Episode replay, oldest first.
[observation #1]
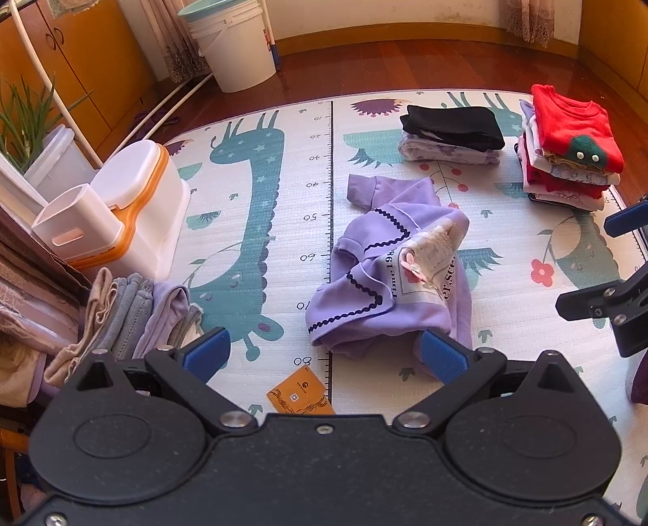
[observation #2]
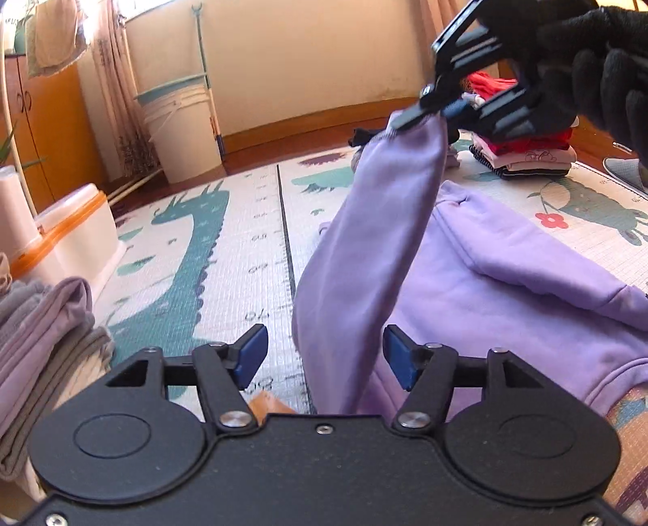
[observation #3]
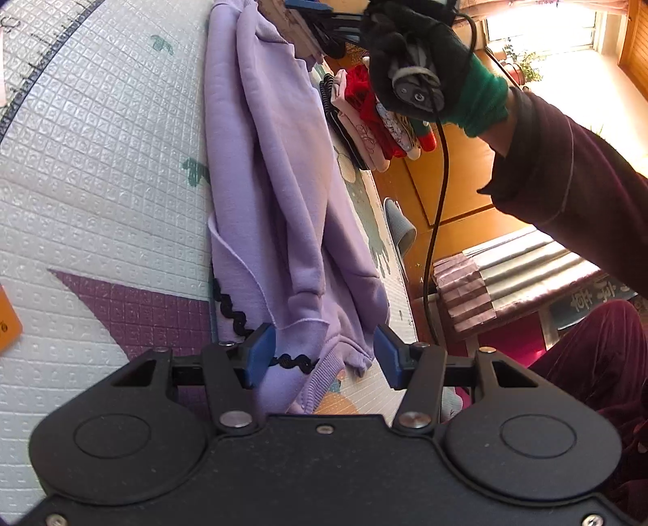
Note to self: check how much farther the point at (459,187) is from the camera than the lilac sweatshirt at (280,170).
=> ~121.1cm
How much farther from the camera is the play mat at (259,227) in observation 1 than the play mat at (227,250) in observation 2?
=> 18.6cm
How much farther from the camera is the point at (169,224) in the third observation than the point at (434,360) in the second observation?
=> 5.5cm
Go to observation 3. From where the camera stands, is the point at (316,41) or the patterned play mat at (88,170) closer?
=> the patterned play mat at (88,170)
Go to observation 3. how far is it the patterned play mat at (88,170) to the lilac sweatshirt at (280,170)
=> ~11.4cm
